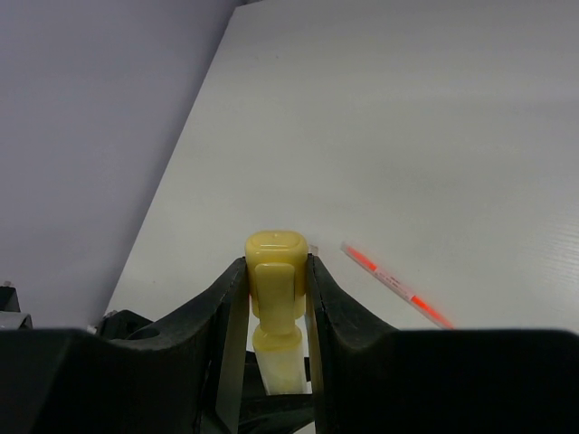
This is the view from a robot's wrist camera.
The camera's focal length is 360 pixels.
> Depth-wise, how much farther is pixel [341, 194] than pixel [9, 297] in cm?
Approx. 29.2 centimetres
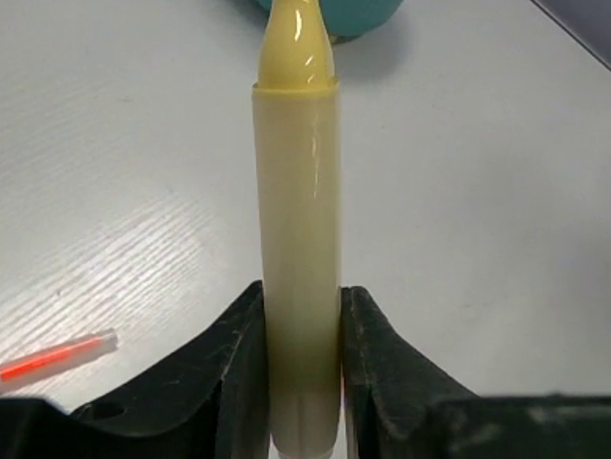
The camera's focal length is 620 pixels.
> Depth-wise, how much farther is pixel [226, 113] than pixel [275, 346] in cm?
Approx. 29.7 centimetres
